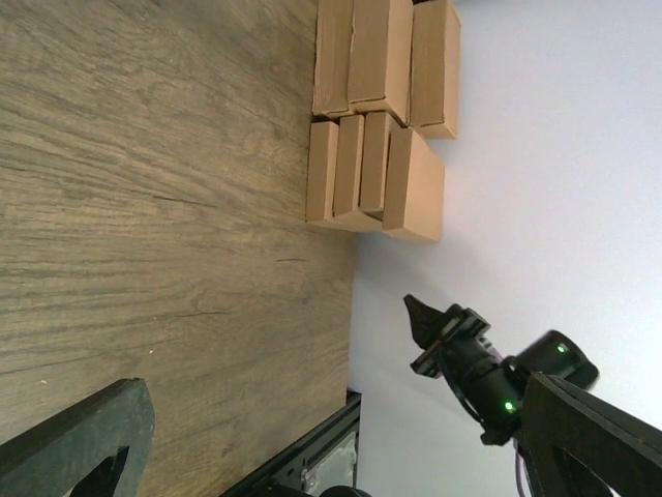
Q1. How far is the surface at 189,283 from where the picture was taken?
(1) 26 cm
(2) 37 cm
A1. (2) 37 cm

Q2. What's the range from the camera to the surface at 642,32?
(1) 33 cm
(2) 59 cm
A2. (2) 59 cm

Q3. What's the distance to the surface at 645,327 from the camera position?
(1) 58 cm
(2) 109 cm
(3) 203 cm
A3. (1) 58 cm

